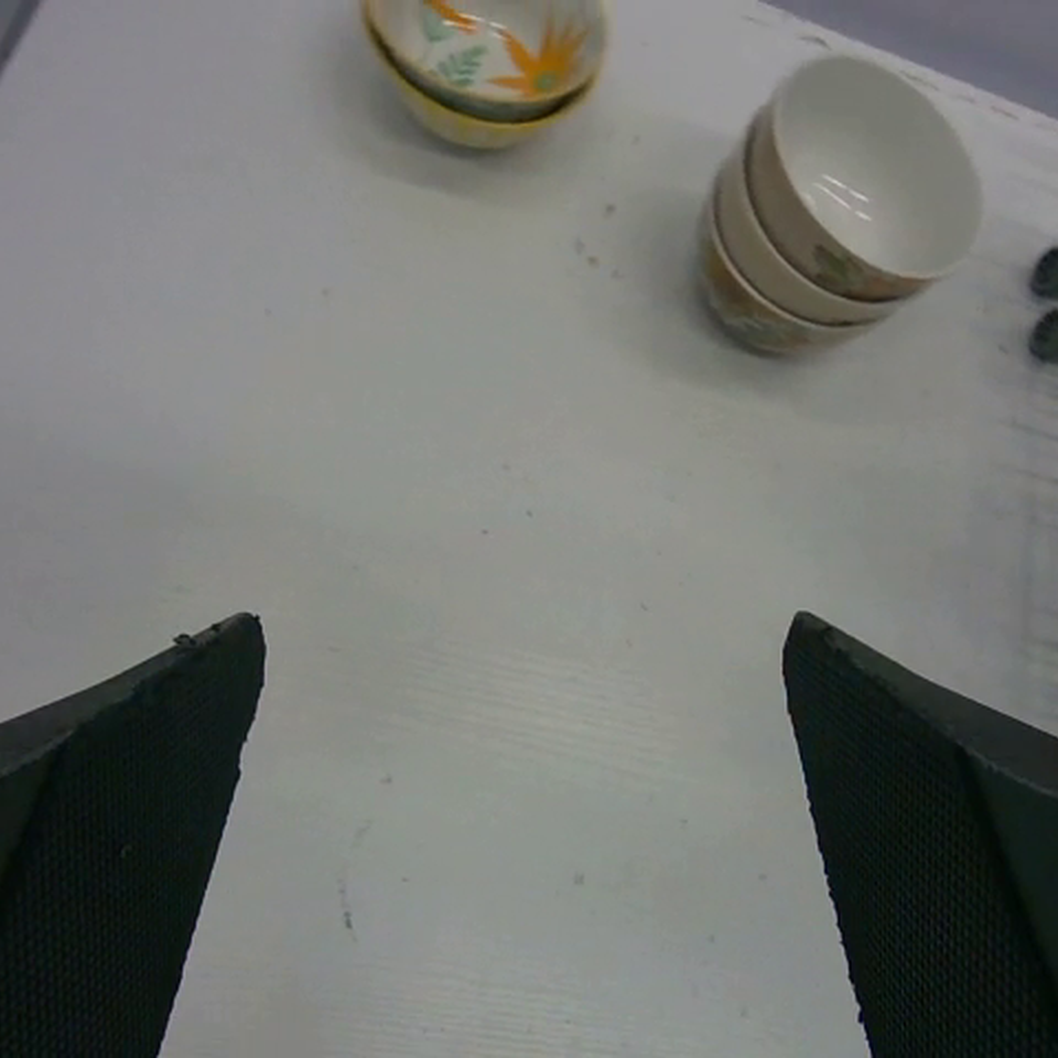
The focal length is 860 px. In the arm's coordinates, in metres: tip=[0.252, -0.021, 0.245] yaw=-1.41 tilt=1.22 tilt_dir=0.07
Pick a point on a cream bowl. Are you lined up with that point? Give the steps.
Cream bowl: at (871, 203)
Spot straight below the gripper: (403, 788)
Offset right in the image ~ 0.214 m
Offset up in the image ~ 0.286 m
Image right, in the arm's axes = (cos(yaw), sin(yaw)) = (cos(-1.41), sin(-1.41)) = (0.160, -0.987)
Image up, in the arm's axes = (-sin(yaw), cos(yaw)) = (0.987, 0.160)
Move = offset right * image right + offset up * image up = 0.214 * (0.160, -0.987) + 0.286 * (0.987, 0.160) = (0.317, -0.165) m
Target = tip + move = (0.252, -0.021) + (0.317, -0.165) = (0.569, -0.186) m
Length of the move = sqrt(0.317**2 + (-0.165)**2) = 0.357 m
Lined up (within 0.02 m)? 0.357 >= 0.02, so no
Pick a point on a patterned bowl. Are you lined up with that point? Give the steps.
Patterned bowl: at (499, 60)
Spot straight below the gripper: (403, 788)
Offset right in the image ~ 0.025 m
Offset up in the image ~ 0.384 m
Image right, in the arm's axes = (cos(yaw), sin(yaw)) = (cos(-1.41), sin(-1.41)) = (0.160, -0.987)
Image up, in the arm's axes = (-sin(yaw), cos(yaw)) = (0.987, 0.160)
Move = offset right * image right + offset up * image up = 0.025 * (0.160, -0.987) + 0.384 * (0.987, 0.160) = (0.383, 0.037) m
Target = tip + move = (0.252, -0.021) + (0.383, 0.037) = (0.635, 0.016) m
Length of the move = sqrt(0.383**2 + 0.037**2) = 0.385 m
Lined up (within 0.02 m)? 0.385 >= 0.02, so no
